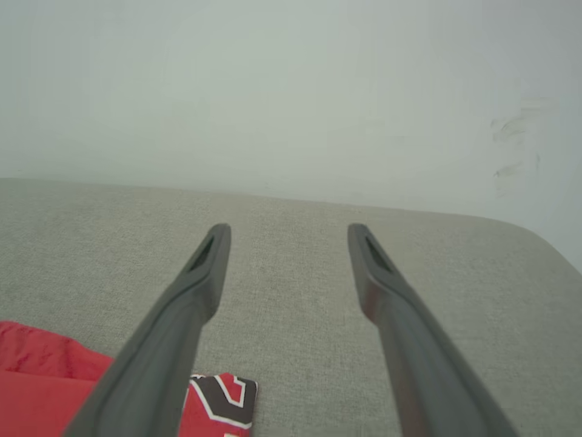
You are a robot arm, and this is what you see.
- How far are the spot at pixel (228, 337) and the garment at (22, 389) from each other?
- Approximately 6 in
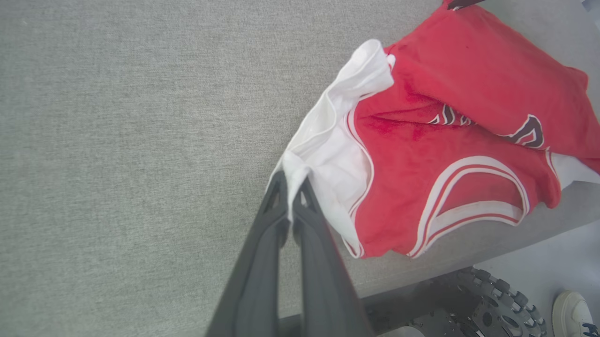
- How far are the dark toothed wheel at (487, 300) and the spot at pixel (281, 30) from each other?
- Approximately 24 in
